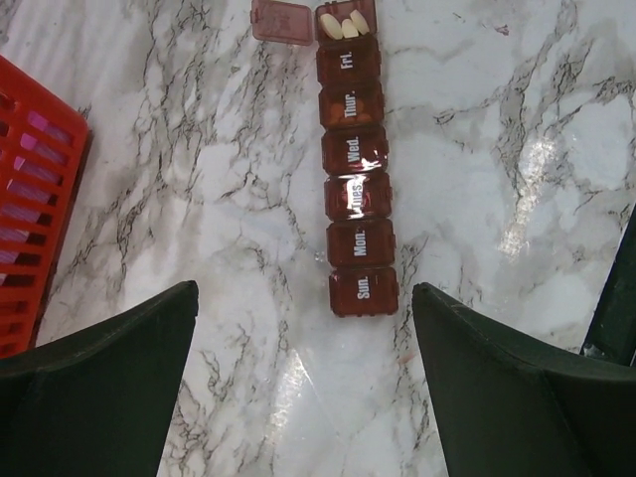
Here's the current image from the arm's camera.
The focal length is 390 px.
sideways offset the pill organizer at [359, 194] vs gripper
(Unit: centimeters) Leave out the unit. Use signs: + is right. +2.9
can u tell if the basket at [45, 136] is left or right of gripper left
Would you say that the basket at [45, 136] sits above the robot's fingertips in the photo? yes
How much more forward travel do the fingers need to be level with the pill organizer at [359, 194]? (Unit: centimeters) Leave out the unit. 9.0
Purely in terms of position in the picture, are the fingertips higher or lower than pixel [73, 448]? higher
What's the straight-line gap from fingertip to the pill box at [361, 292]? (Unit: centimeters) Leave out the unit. 8.4
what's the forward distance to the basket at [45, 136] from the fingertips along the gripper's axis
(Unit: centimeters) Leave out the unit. 12.8
